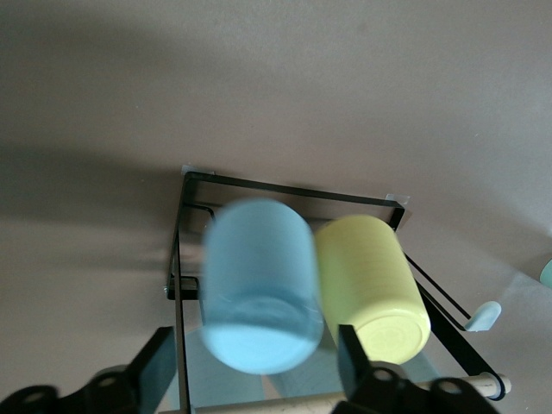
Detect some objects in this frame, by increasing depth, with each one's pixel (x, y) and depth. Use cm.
- blue plastic cup: [260, 289]; 15.3 cm
- yellow plastic cup: [367, 282]; 19.2 cm
- black metal rack: [202, 194]; 29.5 cm

